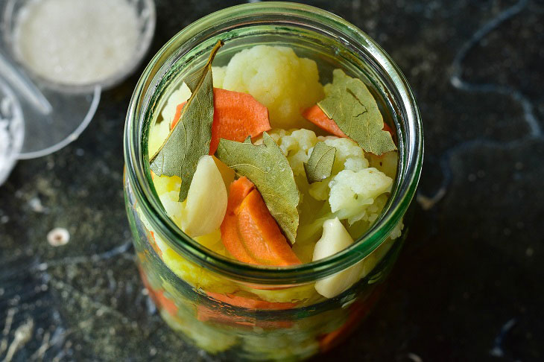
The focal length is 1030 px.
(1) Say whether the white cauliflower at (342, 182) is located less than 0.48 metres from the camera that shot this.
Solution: Yes
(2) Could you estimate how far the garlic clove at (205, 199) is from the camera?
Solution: 0.323 metres
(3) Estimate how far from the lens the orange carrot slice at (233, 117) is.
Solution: 0.346 metres
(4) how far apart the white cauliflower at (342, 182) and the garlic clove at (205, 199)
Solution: 0.044 metres
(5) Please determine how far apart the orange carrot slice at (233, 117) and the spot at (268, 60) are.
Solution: 0.024 metres
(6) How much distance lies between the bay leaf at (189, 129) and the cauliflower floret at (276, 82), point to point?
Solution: 0.035 metres
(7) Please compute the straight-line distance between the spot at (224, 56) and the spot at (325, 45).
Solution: 0.036 metres
